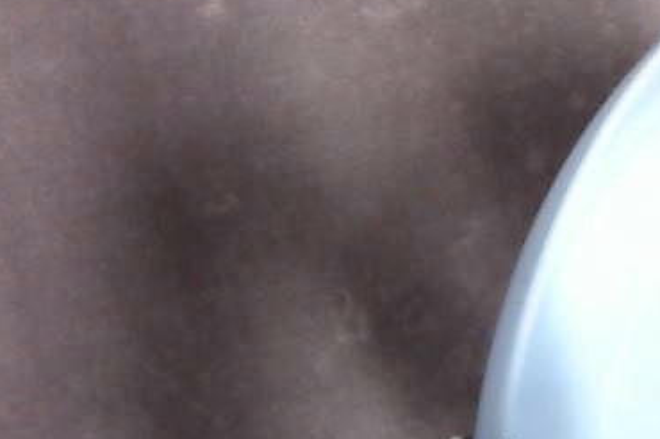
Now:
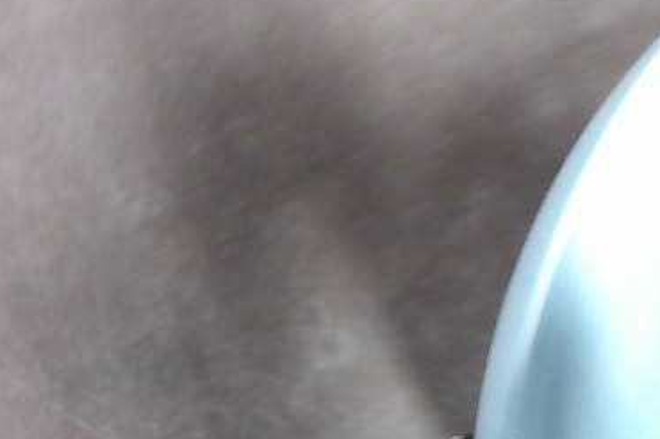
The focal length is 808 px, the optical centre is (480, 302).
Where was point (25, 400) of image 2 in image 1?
[106, 345]
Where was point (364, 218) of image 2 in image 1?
[385, 233]
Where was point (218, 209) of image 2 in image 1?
[272, 215]
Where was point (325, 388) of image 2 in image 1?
[345, 358]
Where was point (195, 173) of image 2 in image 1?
[256, 186]
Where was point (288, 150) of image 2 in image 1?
[330, 176]
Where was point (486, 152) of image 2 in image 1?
[482, 193]
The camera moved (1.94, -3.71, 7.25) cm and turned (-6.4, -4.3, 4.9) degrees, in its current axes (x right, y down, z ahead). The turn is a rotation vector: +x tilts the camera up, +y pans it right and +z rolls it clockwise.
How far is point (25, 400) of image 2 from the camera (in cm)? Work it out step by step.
In image 1: (106, 345)
Lens distortion: small
Without the rotation = (106, 345) rotated by (6.4, 4.3, -4.9) degrees = (179, 283)
Shift in x = 179 - 25 = 154 px
Pixels from centre = 179 - 480 = -301 px
Depth = (focal length · move right - pixels from centre · move ahead) / shift = (808 · 1.94 - (-301) · 7.25) / 154 = (1567.52 - (-2182.25)) / 154 = 3749.77 / 154 = 24.3 cm
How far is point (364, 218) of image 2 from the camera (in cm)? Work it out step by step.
In image 1: (385, 233)
Lens distortion: small
Without the rotation = (385, 233) rotated by (6.4, 4.3, -4.9) degrees = (436, 148)
Shift in x = 436 - 364 = 72 px
Pixels from centre = 436 - 480 = -44 px
Depth = (focal length · move right - pixels from centre · move ahead) / shift = (808 · 1.94 - (-44) · 7.25) / 72 = (1567.52 - (-319)) / 72 = 1886.52 / 72 = 26.2 cm
